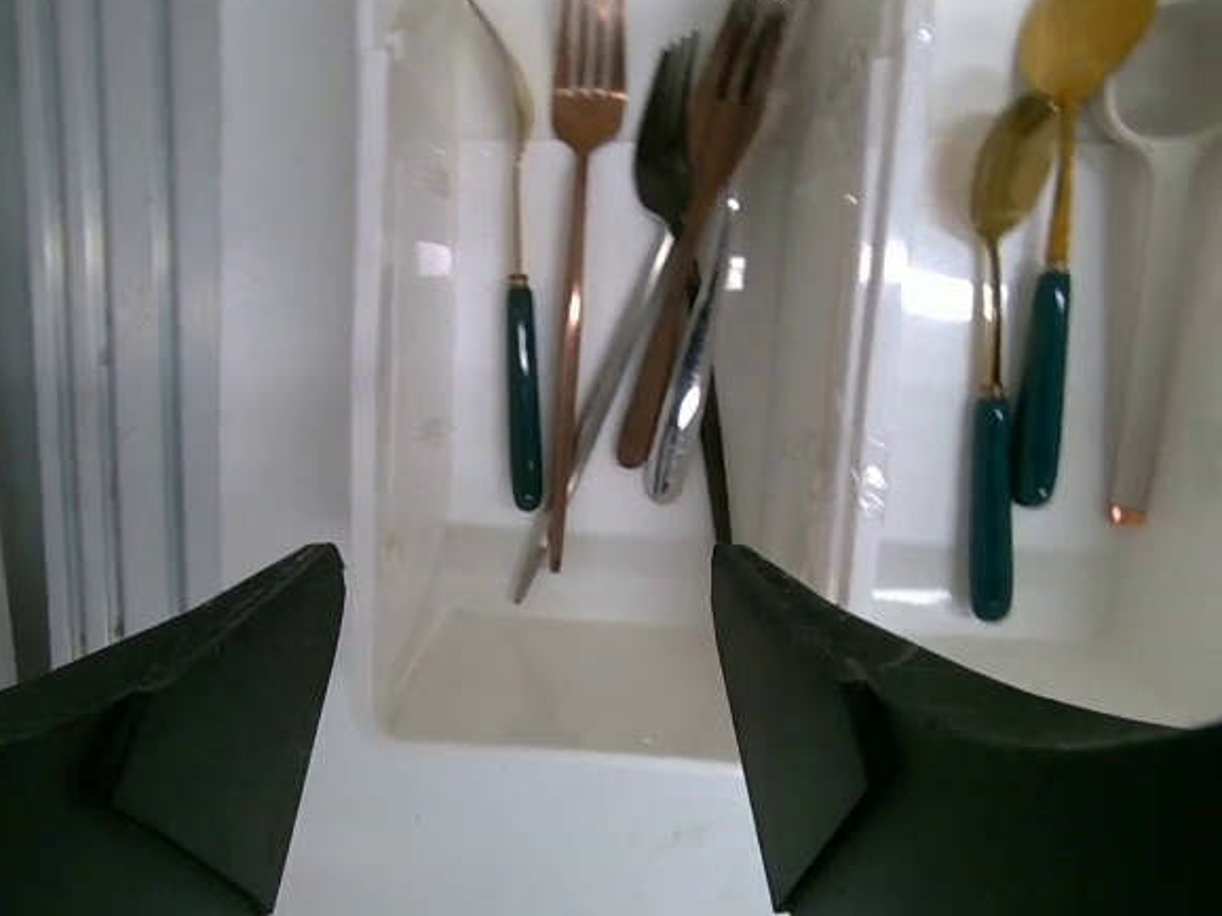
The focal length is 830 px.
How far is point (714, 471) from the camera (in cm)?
31.2
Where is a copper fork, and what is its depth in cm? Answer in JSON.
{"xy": [592, 39], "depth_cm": 29.1}
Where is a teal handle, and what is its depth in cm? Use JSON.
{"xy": [1045, 349], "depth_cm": 28.8}
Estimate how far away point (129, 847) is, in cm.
7.7
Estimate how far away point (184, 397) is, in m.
0.346
